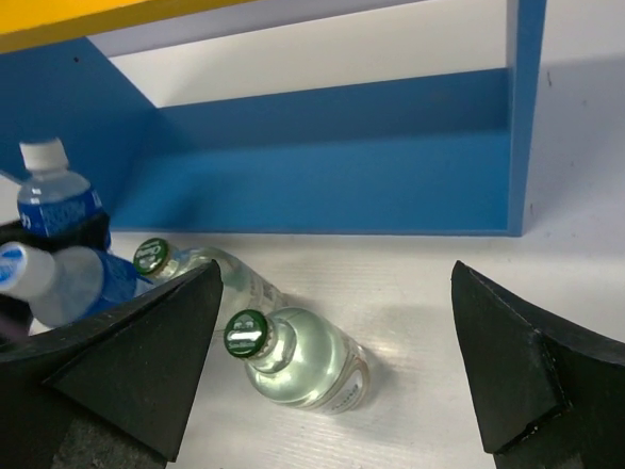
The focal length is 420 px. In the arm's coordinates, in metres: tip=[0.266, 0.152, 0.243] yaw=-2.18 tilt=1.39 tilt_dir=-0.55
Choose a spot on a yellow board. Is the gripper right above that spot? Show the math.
Yellow board: at (48, 5)
Where the gripper would land: (437, 377)
Gap right in the picture ≈ -0.170 m
Gap up in the picture ≈ 0.175 m
Picture right, in the arm's axes = (cos(yaw), sin(yaw)) = (cos(-2.18), sin(-2.18)) = (-0.572, -0.820)
Picture up, in the arm's axes = (-sin(yaw), cos(yaw)) = (0.820, -0.572)
Move = gap right × picture right + gap up × picture up = -0.170 × (-0.572, -0.820) + 0.175 × (0.820, -0.572) = (0.241, 0.039) m
New position = tip + move = (0.266, 0.152) + (0.241, 0.039) = (0.507, 0.191) m
Length of the move = √(0.241² + 0.039²) = 0.244 m
Lined up (within 0.02 m)? 0.244 ≥ 0.02, so no
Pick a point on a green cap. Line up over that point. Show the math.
Green cap: at (247, 330)
Where the gripper would land: (437, 377)
Gap right in the picture ≈ -0.076 m
Gap up in the picture ≈ 0.002 m
Picture right, in the arm's axes = (cos(yaw), sin(yaw)) = (cos(-2.18), sin(-2.18)) = (-0.572, -0.820)
Picture up, in the arm's axes = (-sin(yaw), cos(yaw)) = (0.820, -0.572)
Move = gap right × picture right + gap up × picture up = -0.076 × (-0.572, -0.820) + 0.002 × (0.820, -0.572) = (0.045, 0.061) m
New position = tip + move = (0.266, 0.152) + (0.045, 0.061) = (0.311, 0.213) m
Length of the move = √(0.045² + 0.061²) = 0.076 m
Lined up before the move (within 0.02 m)? 0.076 ≥ 0.02, so no
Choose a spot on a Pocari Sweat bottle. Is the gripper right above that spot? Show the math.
Pocari Sweat bottle: at (58, 198)
Where the gripper would land: (437, 377)
Gap right in the picture ≈ -0.290 m
Gap up in the picture ≈ 0.136 m
Picture right, in the arm's axes = (cos(yaw), sin(yaw)) = (cos(-2.18), sin(-2.18)) = (-0.572, -0.820)
Picture up, in the arm's axes = (-sin(yaw), cos(yaw)) = (0.820, -0.572)
Move = gap right × picture right + gap up × picture up = -0.290 × (-0.572, -0.820) + 0.136 × (0.820, -0.572) = (0.277, 0.160) m
New position = tip + move = (0.266, 0.152) + (0.277, 0.160) = (0.543, 0.312) m
Length of the move = √(0.277² + 0.160²) = 0.320 m
Lined up (within 0.02 m)? 0.320 ≥ 0.02, so no
